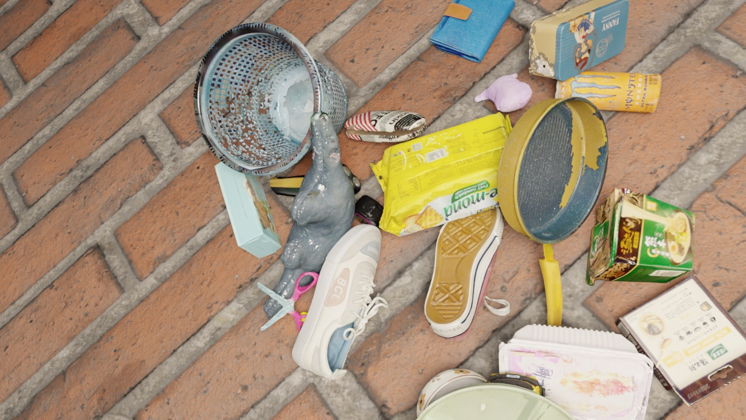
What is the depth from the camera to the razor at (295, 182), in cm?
92.7
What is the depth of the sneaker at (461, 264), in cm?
77.5
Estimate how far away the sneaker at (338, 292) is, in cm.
80.6
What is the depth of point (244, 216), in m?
0.908
